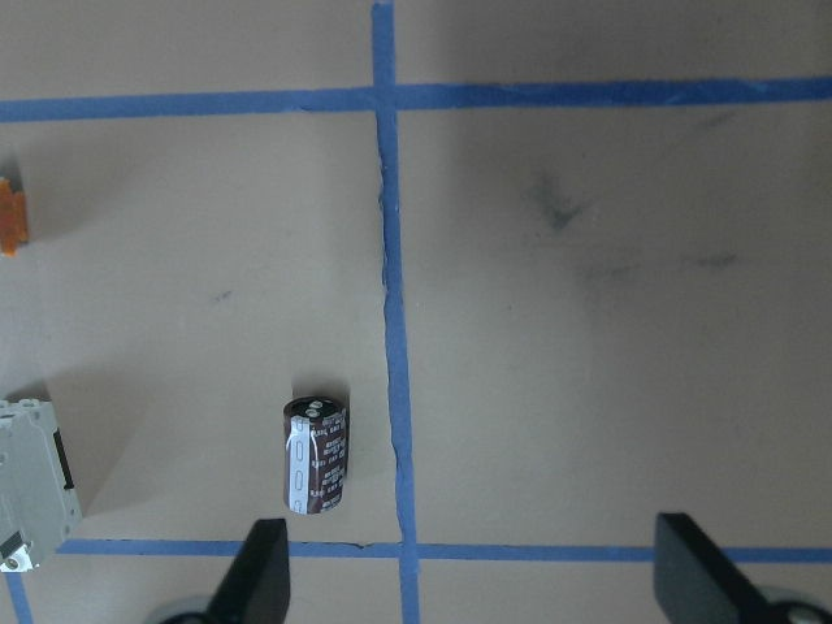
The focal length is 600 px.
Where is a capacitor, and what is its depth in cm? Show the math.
Location: (316, 421)
Edge pixels: (315, 397), (315, 512)
Apparent size = 512 - 397 = 115 px
Real size ≈ 5.6 cm
Depth = focal length × real size / apparent size = 600 × 5.6 / 115 = 29.2 cm
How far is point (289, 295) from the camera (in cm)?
29.7
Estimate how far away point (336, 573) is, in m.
0.34
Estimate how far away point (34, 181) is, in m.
0.29
